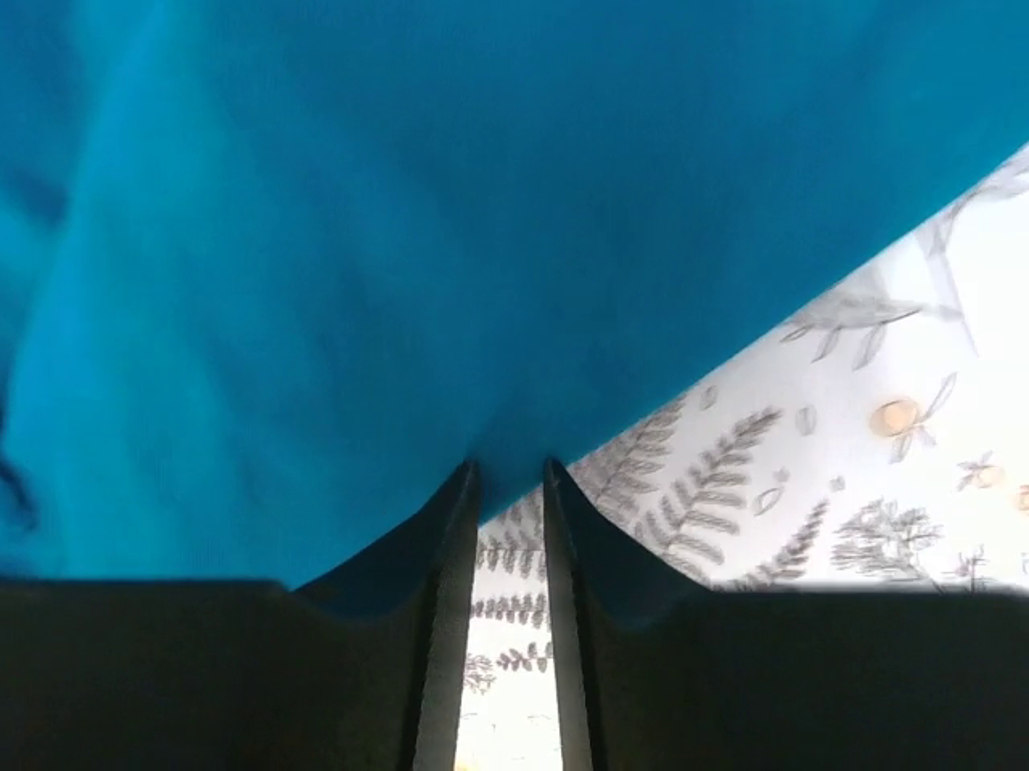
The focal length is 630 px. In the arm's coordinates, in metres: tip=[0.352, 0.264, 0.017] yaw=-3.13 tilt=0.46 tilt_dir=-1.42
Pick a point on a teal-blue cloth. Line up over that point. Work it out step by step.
Teal-blue cloth: at (333, 249)
Spot straight below the gripper: (509, 473)
Offset right in the image ≈ -0.036 m
Offset up in the image ≈ 0.052 m
Image right, in the arm's axes = (cos(yaw), sin(yaw)) = (cos(-3.13), sin(-3.13)) = (-1.000, -0.012)
Image up, in the arm's axes = (-sin(yaw), cos(yaw)) = (0.012, -1.000)
Move = offset right × image right + offset up × image up = -0.036 × (-1.000, -0.012) + 0.052 × (0.012, -1.000) = (0.037, -0.052) m
Goal = tip + move = (0.352, 0.264) + (0.037, -0.052) = (0.389, 0.212) m
Distance to move = √(0.037² + (-0.052)²) = 0.064 m
Lined up to begin with (within 0.02 m)? 0.064 ≥ 0.02, so no
